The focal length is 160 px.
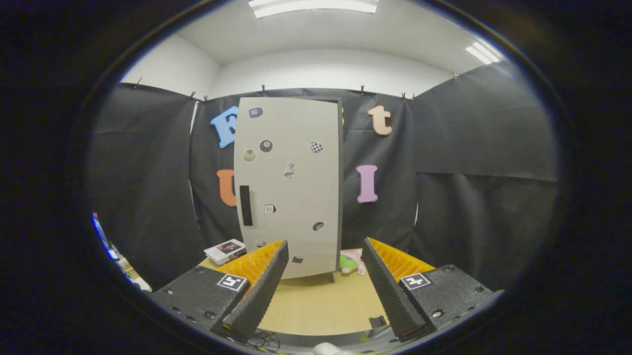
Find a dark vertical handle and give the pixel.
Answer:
(245,205)

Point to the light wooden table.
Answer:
[321, 305]

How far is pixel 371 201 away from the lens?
1000 millimetres

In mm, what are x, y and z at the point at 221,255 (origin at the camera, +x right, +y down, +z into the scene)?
(-529, 467, 631)

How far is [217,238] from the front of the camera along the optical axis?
933 millimetres

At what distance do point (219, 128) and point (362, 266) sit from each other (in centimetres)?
134.1

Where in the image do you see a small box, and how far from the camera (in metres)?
[225,250], 0.685 metres

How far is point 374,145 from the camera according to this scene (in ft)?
3.246

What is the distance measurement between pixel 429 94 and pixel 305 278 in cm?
158.2

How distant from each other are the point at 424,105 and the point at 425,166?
0.532 meters

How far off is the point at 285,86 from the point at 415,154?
1114mm

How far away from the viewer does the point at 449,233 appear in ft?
2.413

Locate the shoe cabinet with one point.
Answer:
(289, 187)

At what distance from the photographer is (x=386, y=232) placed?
1.008 metres

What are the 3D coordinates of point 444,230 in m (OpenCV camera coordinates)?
(0.840, 0.400, 0.776)

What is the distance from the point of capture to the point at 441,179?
83.2 centimetres

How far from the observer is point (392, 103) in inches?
37.95

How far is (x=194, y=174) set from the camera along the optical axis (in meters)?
0.890
